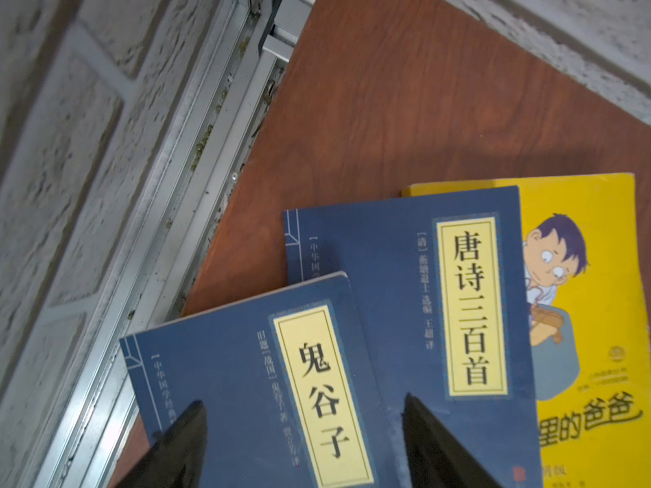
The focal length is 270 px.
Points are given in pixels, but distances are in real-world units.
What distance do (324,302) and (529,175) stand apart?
0.17 metres

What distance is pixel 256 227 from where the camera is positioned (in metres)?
0.17

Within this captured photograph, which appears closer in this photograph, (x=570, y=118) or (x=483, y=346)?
(x=483, y=346)

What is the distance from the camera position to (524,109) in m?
0.20

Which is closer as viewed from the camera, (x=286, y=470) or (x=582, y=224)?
(x=286, y=470)

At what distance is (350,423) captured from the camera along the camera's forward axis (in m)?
0.15

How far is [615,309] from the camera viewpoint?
178mm

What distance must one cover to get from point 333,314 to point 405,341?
42 mm

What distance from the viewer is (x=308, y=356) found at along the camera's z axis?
14.4 centimetres

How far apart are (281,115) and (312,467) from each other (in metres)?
0.19

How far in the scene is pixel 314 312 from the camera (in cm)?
14.3

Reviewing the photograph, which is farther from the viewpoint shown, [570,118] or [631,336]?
[570,118]

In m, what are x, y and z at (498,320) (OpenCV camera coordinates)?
(0.090, 0.038, 0.149)

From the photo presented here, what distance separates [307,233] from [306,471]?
0.12m

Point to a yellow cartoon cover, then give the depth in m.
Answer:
[590,321], 0.176 m

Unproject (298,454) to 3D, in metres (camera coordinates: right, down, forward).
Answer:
(-0.015, 0.108, 0.147)

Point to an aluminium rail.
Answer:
(176,169)

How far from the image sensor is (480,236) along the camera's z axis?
148 millimetres

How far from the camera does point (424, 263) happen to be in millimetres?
149
